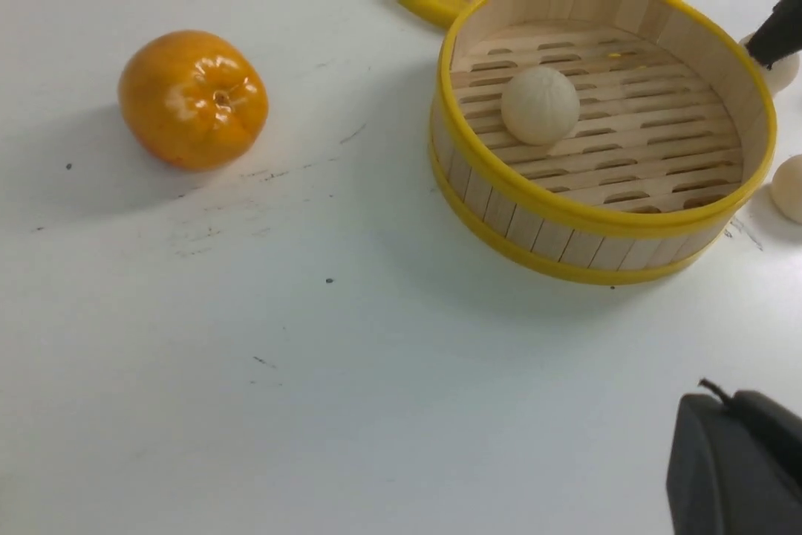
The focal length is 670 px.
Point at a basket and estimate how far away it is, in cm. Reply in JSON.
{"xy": [576, 216], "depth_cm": 36.3}
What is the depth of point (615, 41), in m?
0.488
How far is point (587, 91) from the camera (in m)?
0.458
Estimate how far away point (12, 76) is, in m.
0.442
